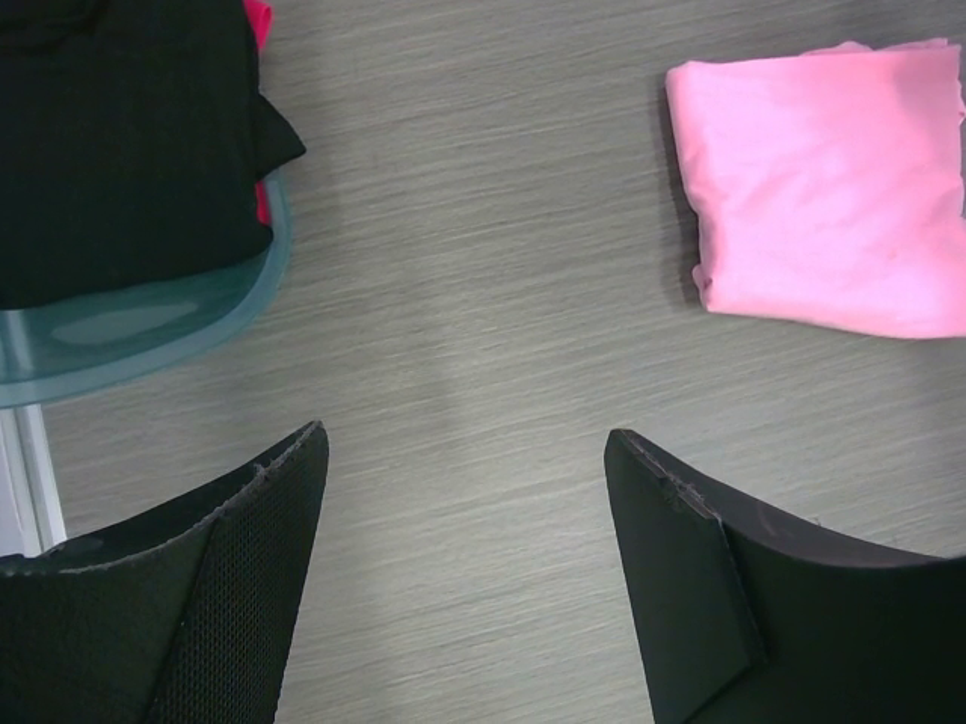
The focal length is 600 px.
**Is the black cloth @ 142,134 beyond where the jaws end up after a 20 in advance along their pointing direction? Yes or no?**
No.

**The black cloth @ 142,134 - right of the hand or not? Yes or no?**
No.

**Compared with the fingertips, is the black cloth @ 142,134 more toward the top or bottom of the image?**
Top.

